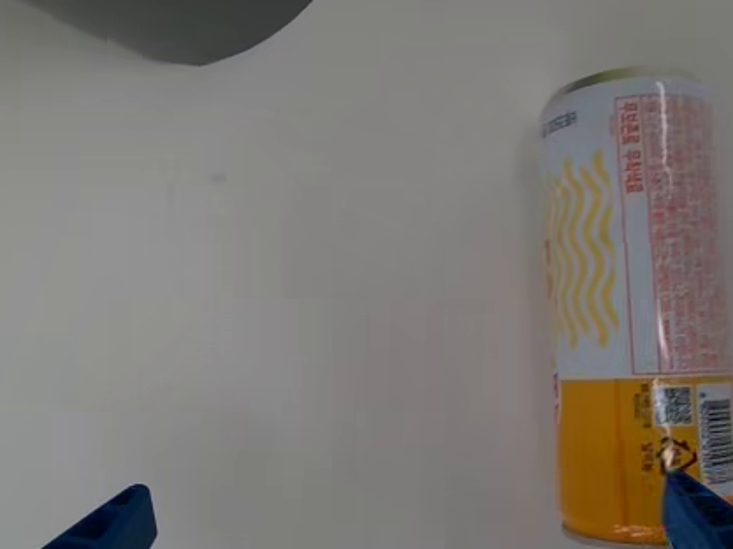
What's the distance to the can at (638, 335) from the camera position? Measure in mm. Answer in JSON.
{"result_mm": 186}
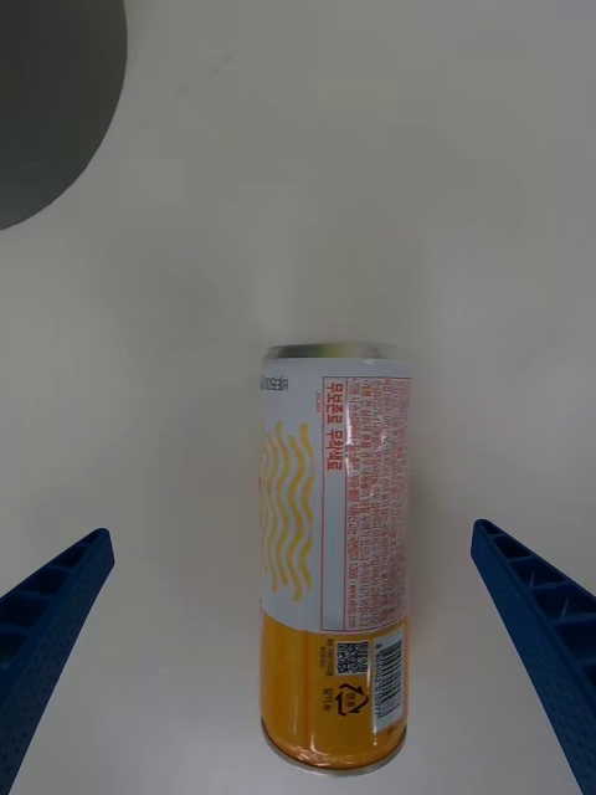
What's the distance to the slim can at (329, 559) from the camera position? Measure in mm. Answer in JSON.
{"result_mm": 147}
